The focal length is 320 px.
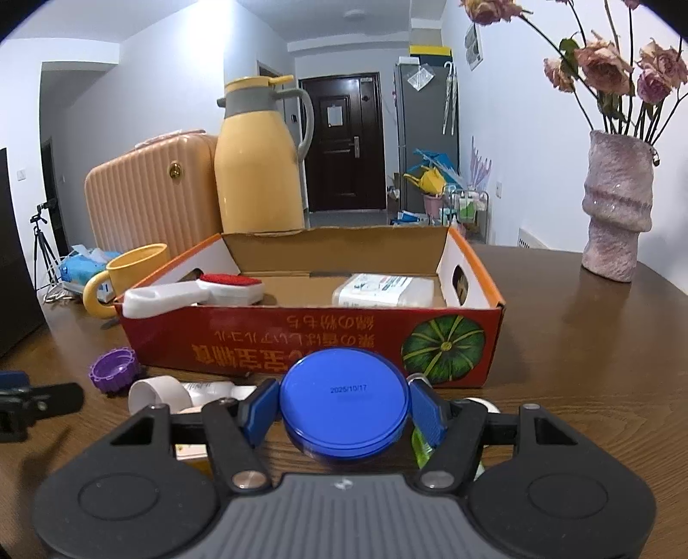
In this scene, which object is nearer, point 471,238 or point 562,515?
point 562,515

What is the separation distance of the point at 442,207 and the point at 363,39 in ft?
10.444

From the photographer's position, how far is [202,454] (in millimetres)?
143

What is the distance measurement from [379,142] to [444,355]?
458.4 centimetres

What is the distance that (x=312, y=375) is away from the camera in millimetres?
143

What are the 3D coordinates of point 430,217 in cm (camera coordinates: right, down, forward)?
(73.1, -79.3, 258.4)

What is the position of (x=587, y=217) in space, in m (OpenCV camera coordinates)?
(0.755, -0.290, 0.755)

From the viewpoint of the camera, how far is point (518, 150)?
1.230 meters

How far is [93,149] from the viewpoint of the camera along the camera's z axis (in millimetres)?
2444

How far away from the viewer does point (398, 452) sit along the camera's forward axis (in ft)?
0.601

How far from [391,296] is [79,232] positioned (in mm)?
4471

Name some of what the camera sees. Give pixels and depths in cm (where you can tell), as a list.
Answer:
- white tube-shaped bottle [159,391]: 17.5 cm
- white labelled bottle [383,290]: 28.4 cm
- round blue lid [343,402]: 13.2 cm
- purple ridged cap [114,370]
- red cardboard box [310,344]

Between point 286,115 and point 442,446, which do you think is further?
point 286,115

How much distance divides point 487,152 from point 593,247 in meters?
1.663

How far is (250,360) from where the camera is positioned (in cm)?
24.4

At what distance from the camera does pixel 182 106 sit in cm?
221.3

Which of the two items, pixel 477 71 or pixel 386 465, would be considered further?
pixel 477 71

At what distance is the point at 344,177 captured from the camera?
439.7cm
